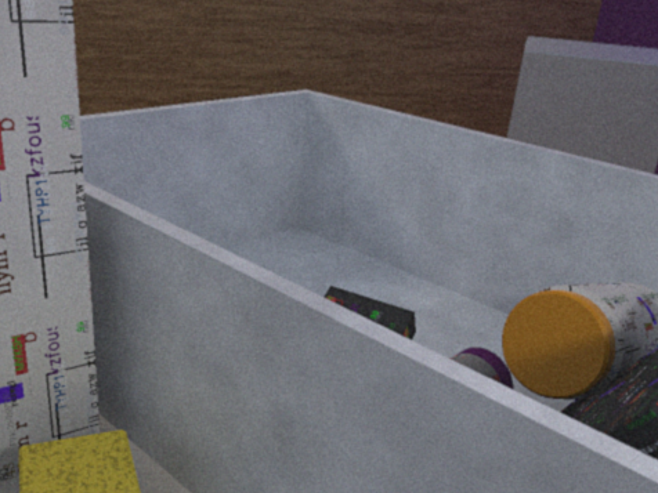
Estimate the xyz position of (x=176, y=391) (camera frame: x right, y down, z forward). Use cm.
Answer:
(-9.3, 8.8, 41.6)

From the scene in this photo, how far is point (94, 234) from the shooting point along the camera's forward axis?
17.25 inches

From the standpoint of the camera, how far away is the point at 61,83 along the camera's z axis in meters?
0.36

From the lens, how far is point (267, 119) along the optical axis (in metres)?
0.78

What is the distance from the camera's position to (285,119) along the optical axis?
801 millimetres

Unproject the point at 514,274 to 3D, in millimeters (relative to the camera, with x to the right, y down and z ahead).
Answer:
(181, 27, 686)

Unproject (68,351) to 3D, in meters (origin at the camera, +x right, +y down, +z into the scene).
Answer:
(-0.161, 0.065, 0.420)

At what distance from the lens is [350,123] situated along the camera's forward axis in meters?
0.78

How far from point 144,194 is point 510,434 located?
0.51 meters

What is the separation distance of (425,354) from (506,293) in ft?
1.42

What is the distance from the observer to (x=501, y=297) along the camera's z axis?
70.3cm

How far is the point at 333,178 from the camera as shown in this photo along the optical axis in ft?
2.68

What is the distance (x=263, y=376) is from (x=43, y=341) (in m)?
0.15

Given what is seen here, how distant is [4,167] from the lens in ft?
1.18

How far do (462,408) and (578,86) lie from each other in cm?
211.0

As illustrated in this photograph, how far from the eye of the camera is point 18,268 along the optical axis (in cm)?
38.4
